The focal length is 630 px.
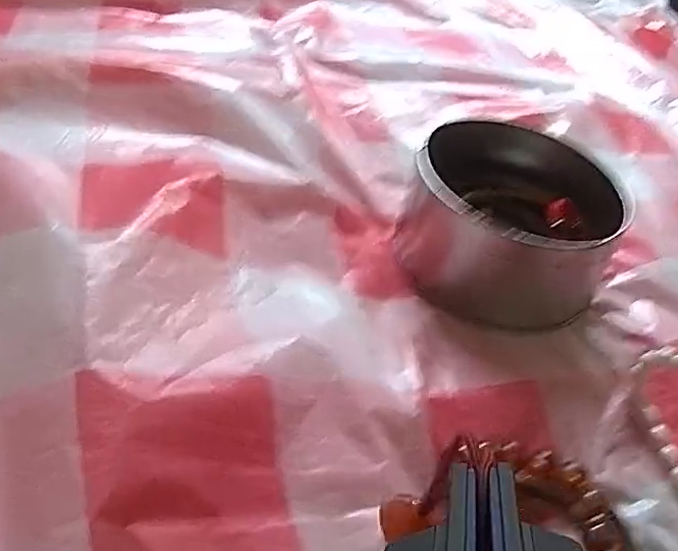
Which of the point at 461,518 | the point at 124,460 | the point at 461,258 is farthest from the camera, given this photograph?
the point at 461,258

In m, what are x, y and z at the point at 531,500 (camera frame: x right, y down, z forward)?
(0.061, 0.074, 0.190)

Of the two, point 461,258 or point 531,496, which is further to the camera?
point 461,258

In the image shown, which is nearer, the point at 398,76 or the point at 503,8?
the point at 398,76

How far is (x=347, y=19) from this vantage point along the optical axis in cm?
44.0

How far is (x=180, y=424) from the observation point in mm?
163

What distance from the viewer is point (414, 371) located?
0.22 meters

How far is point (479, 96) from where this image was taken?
39.1 centimetres

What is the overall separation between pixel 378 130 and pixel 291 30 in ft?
0.35

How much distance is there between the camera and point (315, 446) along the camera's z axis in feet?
0.58

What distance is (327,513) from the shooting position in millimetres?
164

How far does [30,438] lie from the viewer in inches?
5.77

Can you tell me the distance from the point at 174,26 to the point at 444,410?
30.5 centimetres

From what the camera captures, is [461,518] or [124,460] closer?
[461,518]

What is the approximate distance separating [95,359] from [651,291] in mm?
254

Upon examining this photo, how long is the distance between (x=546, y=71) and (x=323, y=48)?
198mm

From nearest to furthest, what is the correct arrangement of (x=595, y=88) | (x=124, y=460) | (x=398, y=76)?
(x=124, y=460) < (x=398, y=76) < (x=595, y=88)

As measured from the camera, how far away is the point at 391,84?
0.38 metres

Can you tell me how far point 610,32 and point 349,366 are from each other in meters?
0.60

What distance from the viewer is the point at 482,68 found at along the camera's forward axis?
16.66 inches

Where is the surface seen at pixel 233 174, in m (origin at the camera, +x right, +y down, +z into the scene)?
(-0.044, -0.041, 0.252)

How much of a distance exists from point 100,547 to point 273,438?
0.06 meters

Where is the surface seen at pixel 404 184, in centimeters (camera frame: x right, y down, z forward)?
(3.3, -4.7, 32.0)
